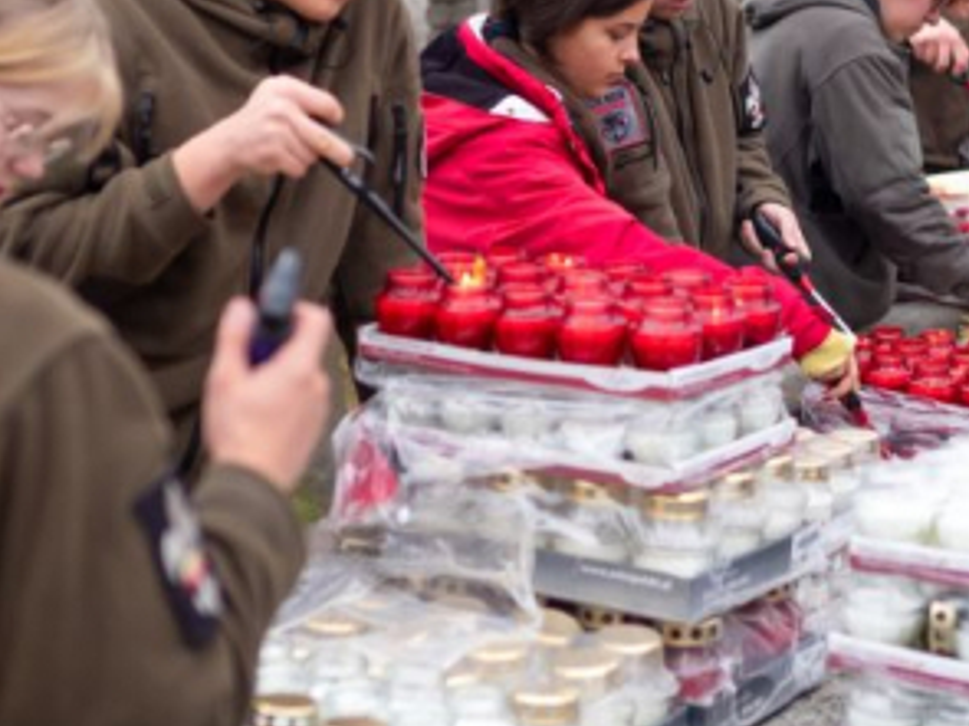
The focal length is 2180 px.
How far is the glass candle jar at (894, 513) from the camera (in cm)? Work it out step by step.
Endpoints: (851, 513), (937, 513)
Physical size: about 12.5 cm
Size in pixels = 937 - 851 = 86 px
Distance from the camera = focal length * physical size / size in pixels = 2180 * 12.5 / 86 = 316.9 cm
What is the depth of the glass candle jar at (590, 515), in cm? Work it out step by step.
Endpoints: (553, 525), (636, 525)
Physical size: about 13.5 cm
Size in pixels = 636 - 553 = 83 px
Distance from the camera = focal length * physical size / size in pixels = 2180 * 13.5 / 83 = 354.6 cm
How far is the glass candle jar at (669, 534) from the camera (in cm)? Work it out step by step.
Endpoints: (677, 492), (677, 576)
Physical size: about 13.5 cm
Size in pixels = 576 - 492 = 84 px
Distance from the camera = focal length * physical size / size in pixels = 2180 * 13.5 / 84 = 350.4 cm
